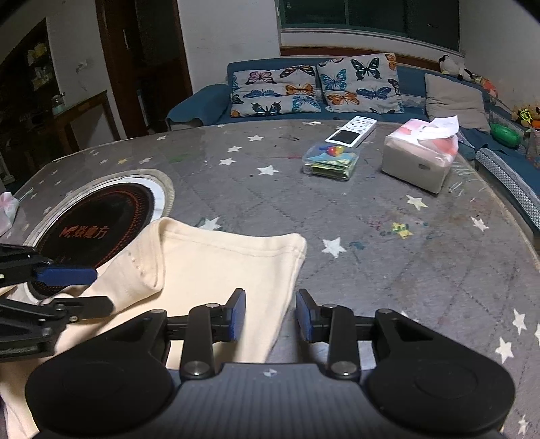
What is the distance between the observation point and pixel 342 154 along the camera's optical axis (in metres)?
0.310

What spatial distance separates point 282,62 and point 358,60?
1.857 feet

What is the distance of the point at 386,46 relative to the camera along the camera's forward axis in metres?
1.717

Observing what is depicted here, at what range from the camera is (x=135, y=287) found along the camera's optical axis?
0.177 metres

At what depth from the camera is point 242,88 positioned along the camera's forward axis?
5.206 ft

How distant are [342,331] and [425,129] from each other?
321 mm

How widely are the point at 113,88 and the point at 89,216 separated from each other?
243.7cm

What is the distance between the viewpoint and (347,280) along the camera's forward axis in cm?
19.2

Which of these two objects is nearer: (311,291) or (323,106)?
(311,291)

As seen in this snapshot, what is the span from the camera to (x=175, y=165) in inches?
14.90

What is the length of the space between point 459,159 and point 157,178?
0.509 m

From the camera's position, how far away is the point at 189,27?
145.9 centimetres

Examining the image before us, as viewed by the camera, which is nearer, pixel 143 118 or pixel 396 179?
pixel 396 179

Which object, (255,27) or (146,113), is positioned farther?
(146,113)

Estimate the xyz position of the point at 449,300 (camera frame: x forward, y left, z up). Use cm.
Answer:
(16.2, -14.7, -5.5)

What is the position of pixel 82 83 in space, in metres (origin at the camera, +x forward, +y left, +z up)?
(1.713, 1.983, 1.584)

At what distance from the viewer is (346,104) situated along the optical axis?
1.500 m
